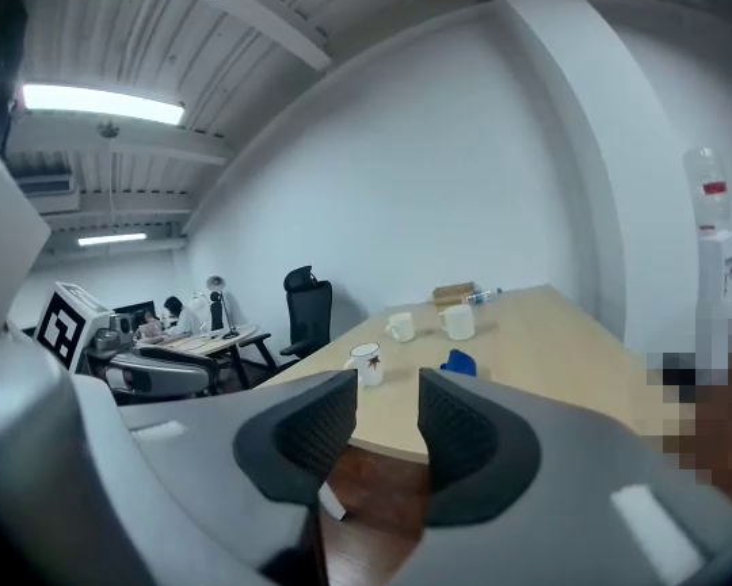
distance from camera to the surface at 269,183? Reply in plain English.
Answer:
Around 1.78 metres.
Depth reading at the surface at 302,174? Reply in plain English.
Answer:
Maybe 1.54 metres.
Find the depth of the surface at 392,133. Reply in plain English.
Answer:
1.09 metres.
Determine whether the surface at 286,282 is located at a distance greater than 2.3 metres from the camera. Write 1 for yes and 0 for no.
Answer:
0
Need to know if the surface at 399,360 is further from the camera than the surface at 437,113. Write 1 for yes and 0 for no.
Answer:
0
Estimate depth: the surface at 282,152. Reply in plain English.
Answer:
1.62 metres.
